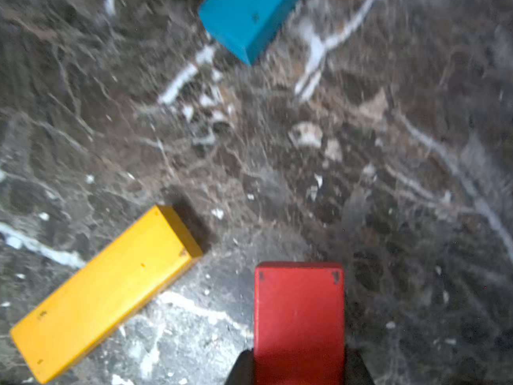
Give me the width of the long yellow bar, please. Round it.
3 centimetres
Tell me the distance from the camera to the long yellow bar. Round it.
12 centimetres
